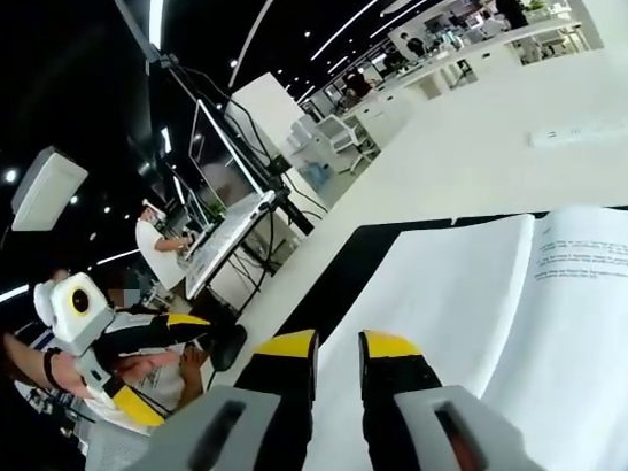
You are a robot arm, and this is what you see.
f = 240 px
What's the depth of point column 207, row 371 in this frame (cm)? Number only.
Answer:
38.8
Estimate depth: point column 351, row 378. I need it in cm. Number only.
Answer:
19.1
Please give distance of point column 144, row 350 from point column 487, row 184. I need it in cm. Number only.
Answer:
45.3
